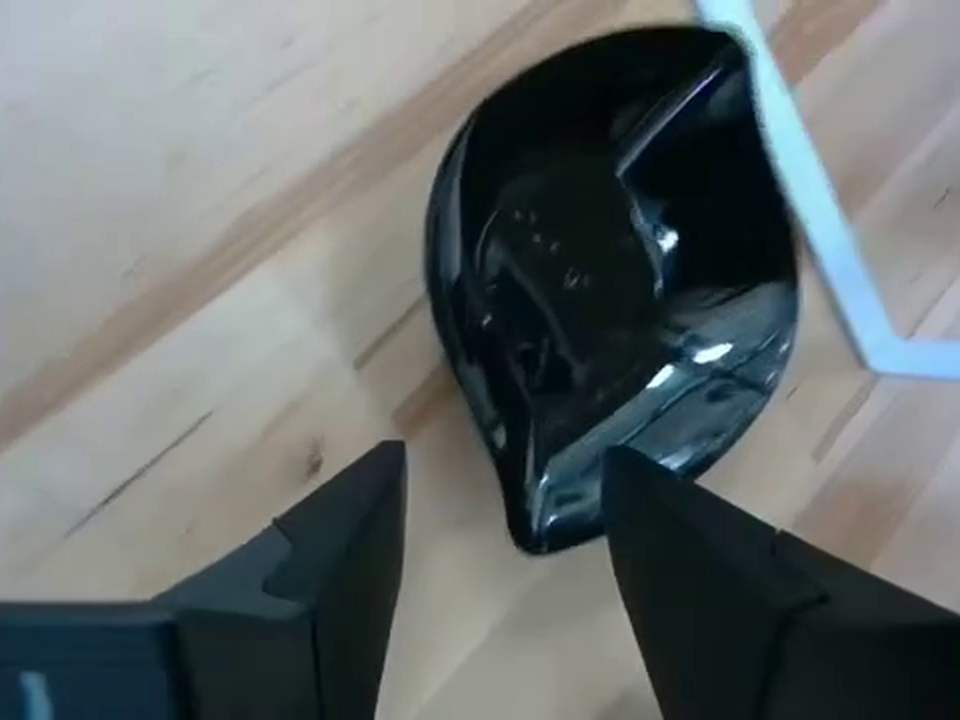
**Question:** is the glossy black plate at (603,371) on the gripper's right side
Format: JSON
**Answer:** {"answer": true}

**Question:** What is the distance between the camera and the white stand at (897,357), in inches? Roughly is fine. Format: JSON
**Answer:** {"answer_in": 7}

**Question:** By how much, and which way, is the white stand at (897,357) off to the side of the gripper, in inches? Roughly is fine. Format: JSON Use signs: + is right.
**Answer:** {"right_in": 5}

